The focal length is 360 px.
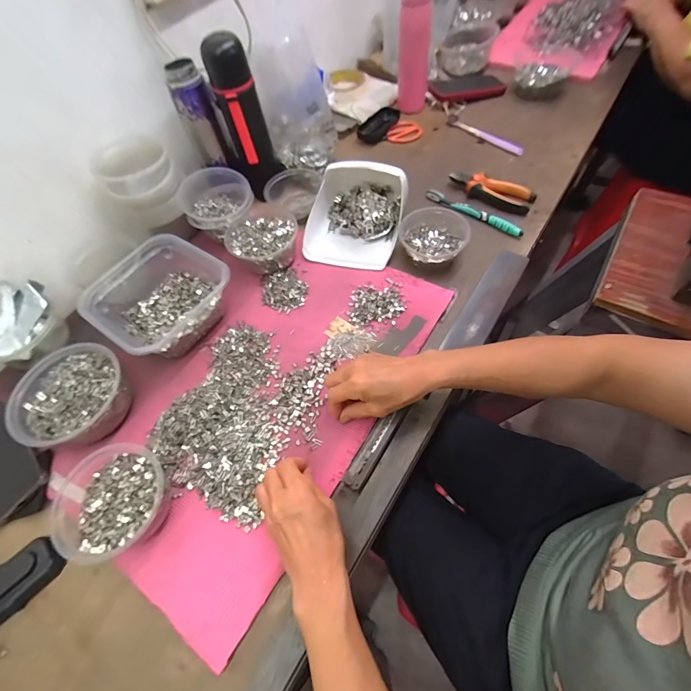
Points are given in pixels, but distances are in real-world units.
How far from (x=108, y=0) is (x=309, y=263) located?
45.4 cm

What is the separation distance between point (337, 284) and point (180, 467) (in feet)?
1.104

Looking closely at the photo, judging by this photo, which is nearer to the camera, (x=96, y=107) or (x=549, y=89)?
(x=96, y=107)

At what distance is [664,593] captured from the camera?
25.5 cm

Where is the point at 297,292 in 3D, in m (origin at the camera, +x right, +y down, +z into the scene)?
(-0.074, -0.082, 0.563)

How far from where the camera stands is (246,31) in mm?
582

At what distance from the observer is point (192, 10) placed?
583 millimetres

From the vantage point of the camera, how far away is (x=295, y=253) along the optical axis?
1.995 ft

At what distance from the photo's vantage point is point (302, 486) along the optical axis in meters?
0.356

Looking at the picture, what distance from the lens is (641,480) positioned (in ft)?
3.278

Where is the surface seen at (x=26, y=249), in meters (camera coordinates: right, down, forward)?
(-0.482, -0.146, 0.545)

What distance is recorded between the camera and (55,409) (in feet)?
1.441

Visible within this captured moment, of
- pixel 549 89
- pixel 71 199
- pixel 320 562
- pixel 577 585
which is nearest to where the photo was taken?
pixel 320 562

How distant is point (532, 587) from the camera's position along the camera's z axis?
42.6cm

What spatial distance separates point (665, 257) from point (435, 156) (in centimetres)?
45.8

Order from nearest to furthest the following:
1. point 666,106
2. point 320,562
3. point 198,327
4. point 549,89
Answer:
1. point 320,562
2. point 198,327
3. point 549,89
4. point 666,106

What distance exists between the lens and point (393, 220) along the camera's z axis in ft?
2.031

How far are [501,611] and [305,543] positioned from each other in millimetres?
283

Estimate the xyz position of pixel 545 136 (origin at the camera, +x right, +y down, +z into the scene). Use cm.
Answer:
(41.4, -43.2, 74.7)

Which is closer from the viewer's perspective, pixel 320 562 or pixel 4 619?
pixel 320 562

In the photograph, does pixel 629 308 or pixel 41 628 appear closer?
pixel 41 628

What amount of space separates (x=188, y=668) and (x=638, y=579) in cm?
41.4

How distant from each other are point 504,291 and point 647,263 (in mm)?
276
